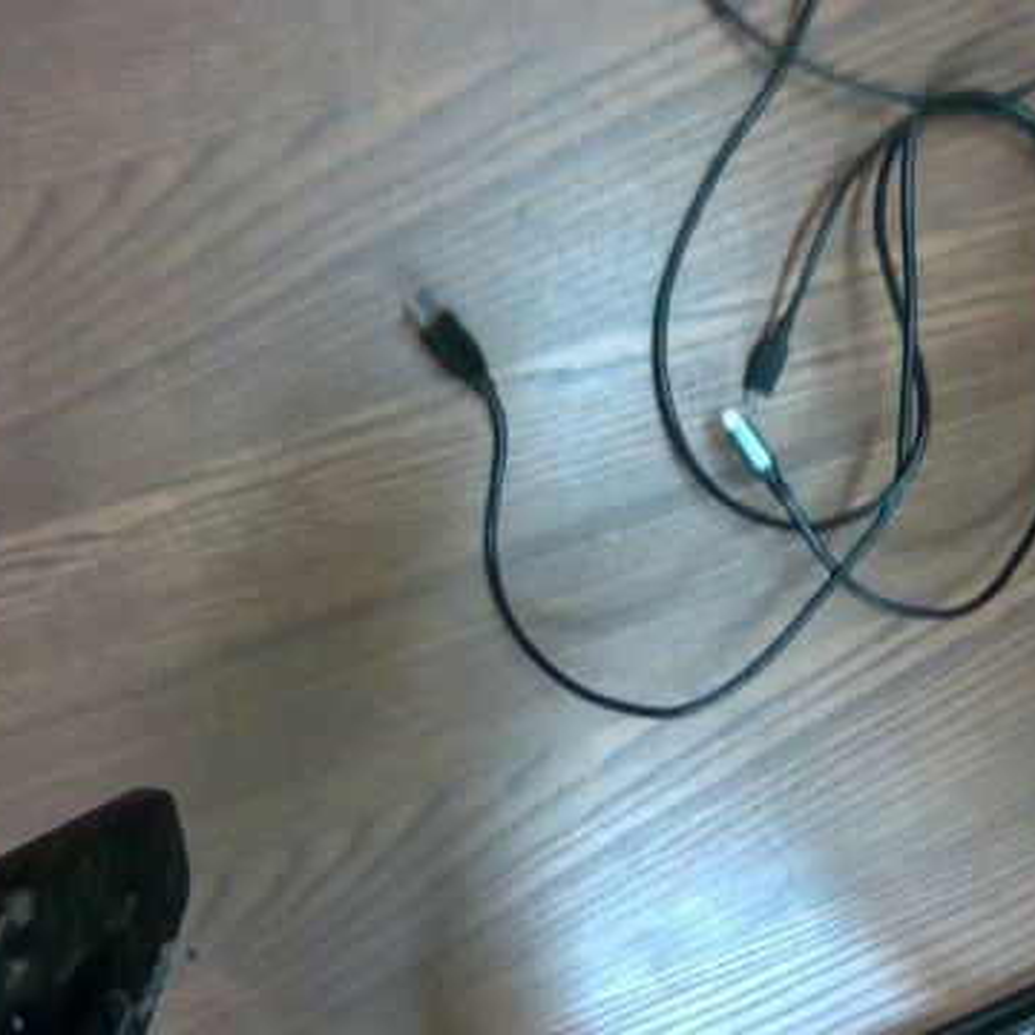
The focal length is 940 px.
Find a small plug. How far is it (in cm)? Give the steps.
Position in the image: (435, 326)
Edges: (412, 294), (481, 383)
Size in pixels = sqrt((481 - 412)^2 + (383 - 294)^2) = 113 px
Real size ≈ 4.6 cm
Distance = focal length * real size / size in pixels = 940 * 4.6 / 113 = 38.3 cm
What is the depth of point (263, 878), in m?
0.398
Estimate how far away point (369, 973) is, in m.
0.410
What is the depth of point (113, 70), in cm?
36.1
